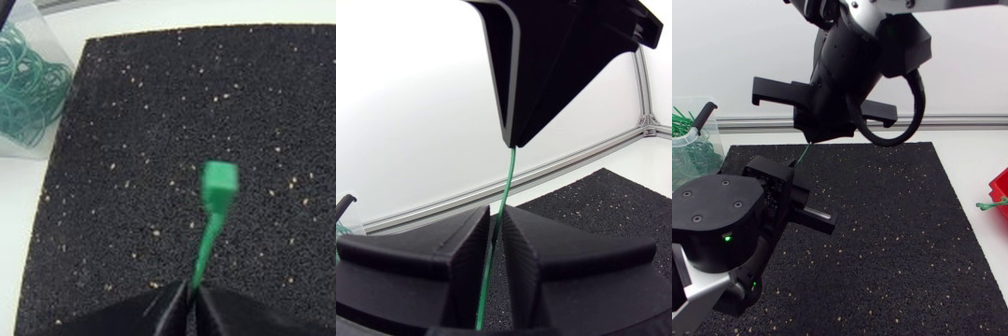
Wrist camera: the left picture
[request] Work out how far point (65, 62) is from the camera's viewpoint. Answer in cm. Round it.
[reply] Approximately 48 centimetres.
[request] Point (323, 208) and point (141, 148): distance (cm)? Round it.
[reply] roughly 20 centimetres
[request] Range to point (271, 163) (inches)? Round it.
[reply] It's 14 inches away.
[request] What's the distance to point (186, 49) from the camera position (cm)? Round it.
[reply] Its depth is about 44 centimetres.
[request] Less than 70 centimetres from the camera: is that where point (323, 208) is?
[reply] Yes.
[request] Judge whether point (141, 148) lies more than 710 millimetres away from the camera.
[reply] No.
